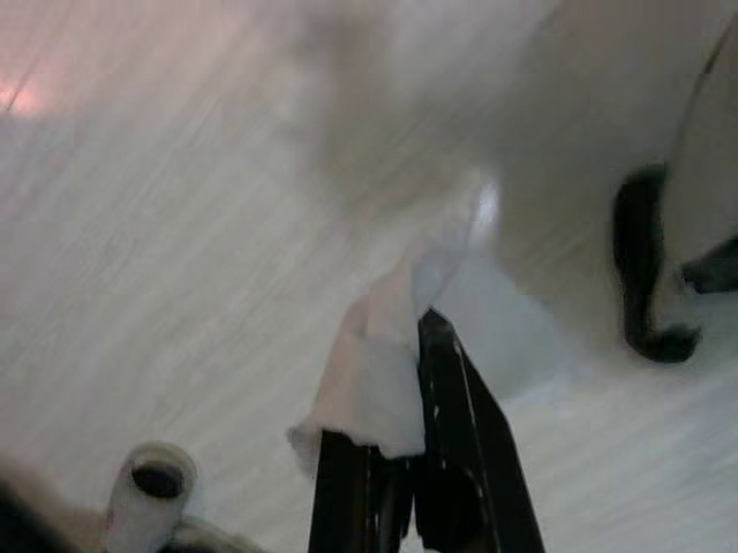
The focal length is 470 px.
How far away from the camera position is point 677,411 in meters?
0.50

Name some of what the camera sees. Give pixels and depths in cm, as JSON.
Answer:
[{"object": "pale wood floor", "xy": [151, 230], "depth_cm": 55.7}]

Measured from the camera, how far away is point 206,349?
1.923 feet

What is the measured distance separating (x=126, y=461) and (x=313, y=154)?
0.51 metres

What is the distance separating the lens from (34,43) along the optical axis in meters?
0.52

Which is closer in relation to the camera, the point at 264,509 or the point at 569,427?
the point at 569,427

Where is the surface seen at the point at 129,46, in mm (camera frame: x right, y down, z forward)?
(-265, -248, 502)

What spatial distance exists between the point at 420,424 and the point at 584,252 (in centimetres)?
45.8

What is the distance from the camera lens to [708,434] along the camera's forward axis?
0.50 m

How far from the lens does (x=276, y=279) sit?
1.785 feet

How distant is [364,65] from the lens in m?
0.47

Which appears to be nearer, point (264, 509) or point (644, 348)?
point (644, 348)

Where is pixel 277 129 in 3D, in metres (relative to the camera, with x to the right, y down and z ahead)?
(-0.103, -0.155, 0.499)

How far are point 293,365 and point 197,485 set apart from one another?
245mm

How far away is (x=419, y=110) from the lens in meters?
0.47

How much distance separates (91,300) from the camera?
1.967 ft

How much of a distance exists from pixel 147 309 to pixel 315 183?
0.28 m
